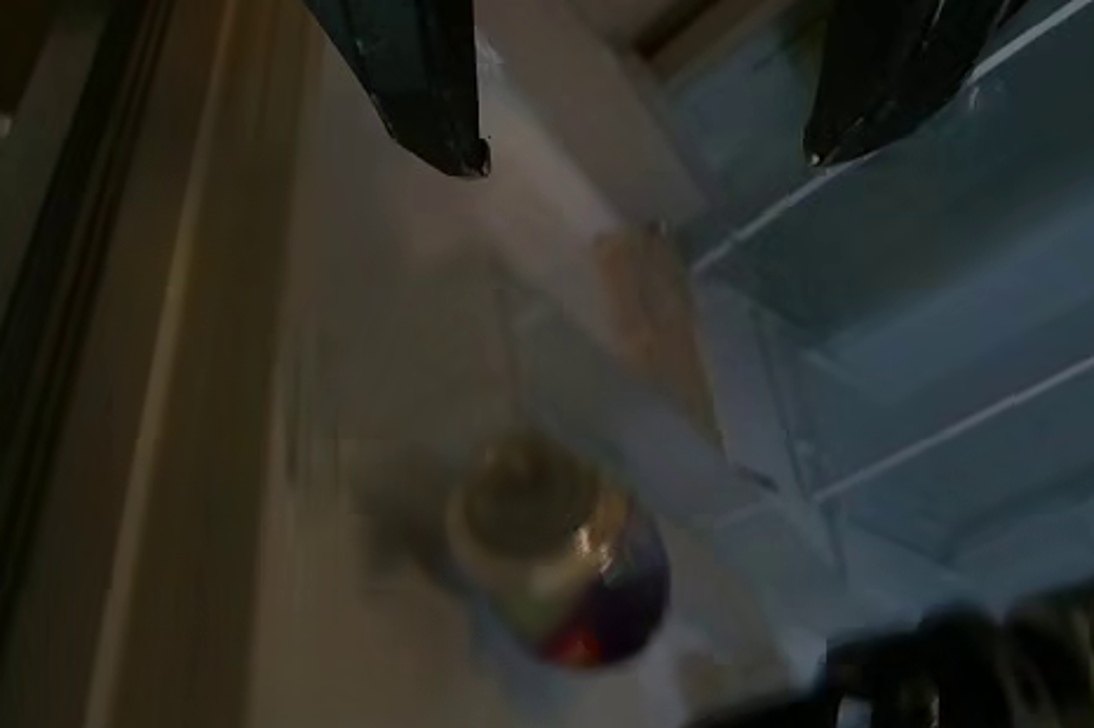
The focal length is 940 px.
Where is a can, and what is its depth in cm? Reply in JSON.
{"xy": [557, 567], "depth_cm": 28.9}
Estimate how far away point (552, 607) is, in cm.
29.4
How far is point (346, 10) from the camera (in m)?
0.080
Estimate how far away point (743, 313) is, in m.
0.892
